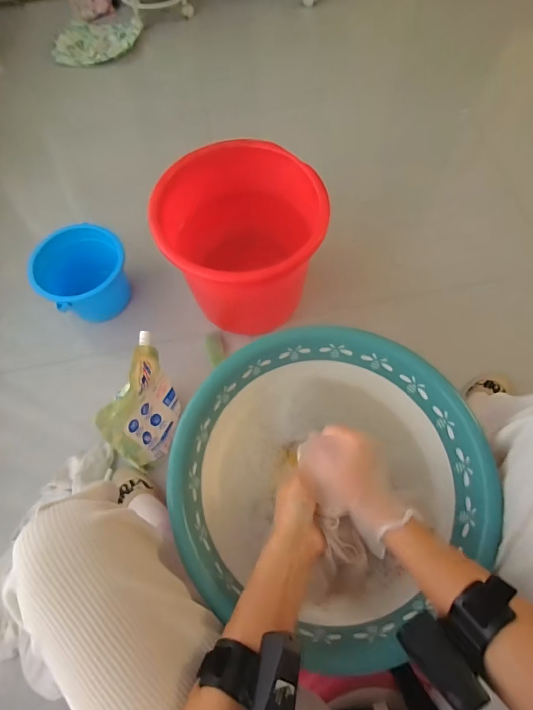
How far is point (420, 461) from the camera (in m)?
0.46
